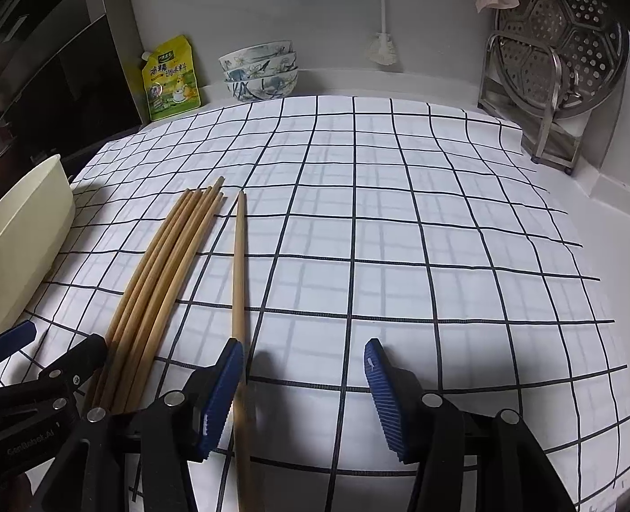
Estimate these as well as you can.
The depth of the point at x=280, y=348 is 13.0 centimeters.
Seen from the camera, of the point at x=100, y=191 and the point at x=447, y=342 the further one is the point at x=100, y=191.
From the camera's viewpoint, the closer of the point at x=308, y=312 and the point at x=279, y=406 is the point at x=279, y=406.
